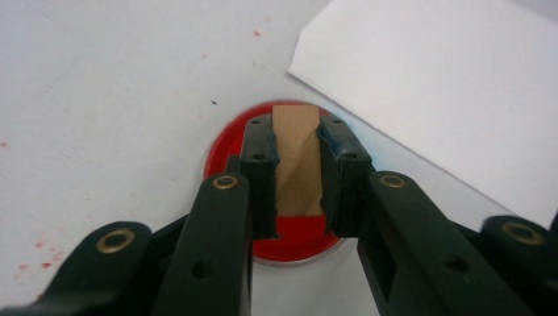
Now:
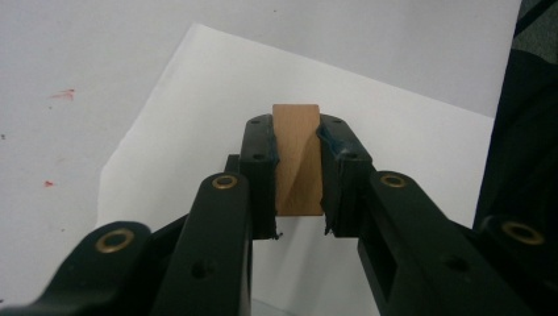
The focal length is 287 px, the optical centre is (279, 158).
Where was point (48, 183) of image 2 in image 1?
[256, 33]
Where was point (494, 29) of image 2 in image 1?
out of view
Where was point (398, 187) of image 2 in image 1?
on the gripper
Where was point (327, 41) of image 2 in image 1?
out of view
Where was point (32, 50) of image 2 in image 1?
out of view
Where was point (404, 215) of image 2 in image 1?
on the gripper
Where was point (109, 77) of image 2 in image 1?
out of view
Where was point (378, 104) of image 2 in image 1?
[527, 31]
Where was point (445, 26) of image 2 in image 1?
out of view
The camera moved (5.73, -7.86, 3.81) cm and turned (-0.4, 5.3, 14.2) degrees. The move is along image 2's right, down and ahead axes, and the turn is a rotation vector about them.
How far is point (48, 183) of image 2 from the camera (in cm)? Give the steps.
Same point in image 1: (256, 33)
Lens distortion: small
With the camera's turn undone = (256, 33) rotated by (0.4, -5.3, -14.2) degrees = (198, 41)
Disparity in x = 198 - 48 = 150 px
Pixels from centre = 198 - 279 = -81 px
Depth = (focal length * move right - pixels from centre * move ahead) / disparity = (287 * 5.73 - (-81) * 3.81) / 150 = (1644.51 - (-308.61)) / 150 = 1953.12 / 150 = 13.0 cm
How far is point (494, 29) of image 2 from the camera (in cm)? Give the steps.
Same point in image 1: out of view, so can't triangulate
Depth ≈ 14.2 cm
